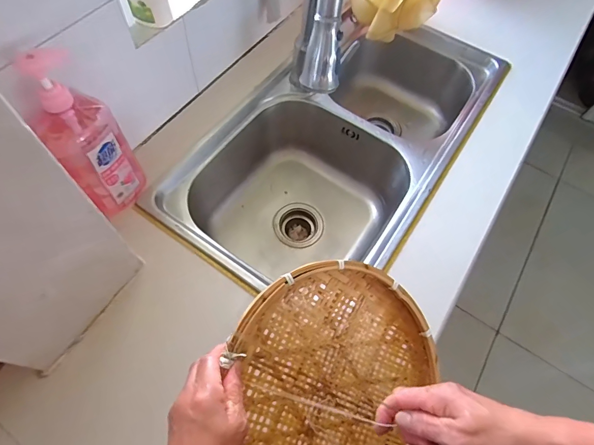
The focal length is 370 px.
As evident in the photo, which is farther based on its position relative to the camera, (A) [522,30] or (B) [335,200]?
(A) [522,30]

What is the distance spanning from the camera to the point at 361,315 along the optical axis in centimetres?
49.8

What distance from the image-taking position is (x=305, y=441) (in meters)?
0.438

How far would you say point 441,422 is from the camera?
33.1 cm

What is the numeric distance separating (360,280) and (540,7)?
97.0cm

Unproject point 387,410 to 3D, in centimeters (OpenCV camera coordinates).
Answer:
(8.7, 18.2, 36.6)

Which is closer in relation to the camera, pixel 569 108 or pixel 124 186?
pixel 124 186

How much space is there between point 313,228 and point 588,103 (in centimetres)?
162.8

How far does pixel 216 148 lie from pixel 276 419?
47.9 cm

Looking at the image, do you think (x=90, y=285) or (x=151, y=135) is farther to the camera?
(x=151, y=135)

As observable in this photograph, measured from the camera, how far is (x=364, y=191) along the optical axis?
0.866 metres

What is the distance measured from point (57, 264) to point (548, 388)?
1.456 meters

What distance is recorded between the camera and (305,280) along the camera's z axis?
0.449 meters

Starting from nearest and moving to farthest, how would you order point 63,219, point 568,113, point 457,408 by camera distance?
point 457,408, point 63,219, point 568,113

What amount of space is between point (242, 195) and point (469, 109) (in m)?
0.527

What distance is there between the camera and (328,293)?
47.1 cm

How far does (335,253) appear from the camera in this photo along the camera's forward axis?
0.826 meters

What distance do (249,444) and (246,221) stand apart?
531 millimetres

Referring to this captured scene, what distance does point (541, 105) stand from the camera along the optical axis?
0.797 m

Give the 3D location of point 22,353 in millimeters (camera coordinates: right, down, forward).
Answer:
(-331, 158, 443)

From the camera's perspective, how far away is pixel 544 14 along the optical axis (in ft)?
3.200

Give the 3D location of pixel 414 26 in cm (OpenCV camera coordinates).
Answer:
(26.0, -43.5, 83.5)

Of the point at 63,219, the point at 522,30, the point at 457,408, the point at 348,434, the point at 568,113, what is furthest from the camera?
the point at 568,113
